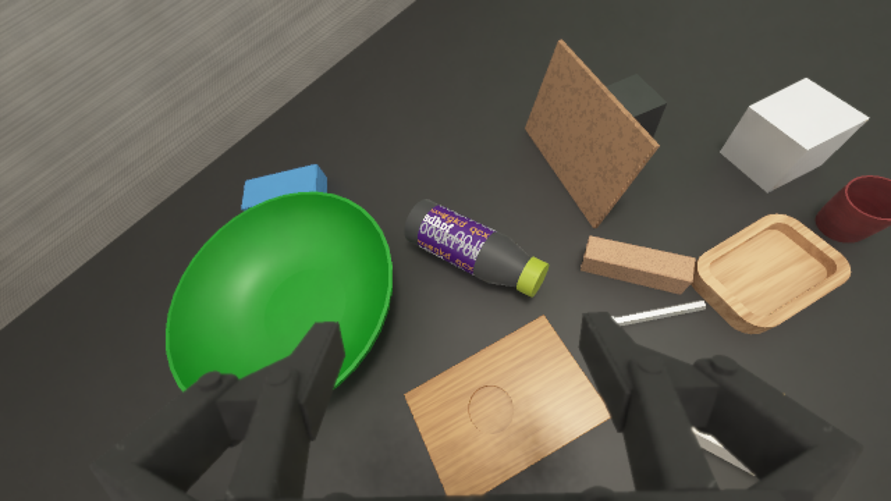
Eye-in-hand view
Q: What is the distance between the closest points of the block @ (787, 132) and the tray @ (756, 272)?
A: Roughly 33 mm.
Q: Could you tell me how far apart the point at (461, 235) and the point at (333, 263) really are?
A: Roughly 135 mm.
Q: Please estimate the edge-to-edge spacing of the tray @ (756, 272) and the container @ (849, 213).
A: Roughly 19 mm.
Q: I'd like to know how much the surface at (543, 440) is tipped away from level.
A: Roughly 0 degrees.
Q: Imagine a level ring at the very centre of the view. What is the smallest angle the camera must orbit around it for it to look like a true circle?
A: Roughly 29 degrees.
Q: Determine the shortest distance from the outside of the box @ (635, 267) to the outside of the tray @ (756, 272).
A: Roughly 4 mm.
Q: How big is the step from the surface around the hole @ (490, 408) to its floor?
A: Roughly 5 mm.
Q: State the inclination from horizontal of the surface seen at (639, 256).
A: Roughly 0 degrees.
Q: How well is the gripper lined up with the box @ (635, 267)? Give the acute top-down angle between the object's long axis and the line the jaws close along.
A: Roughly 22 degrees.
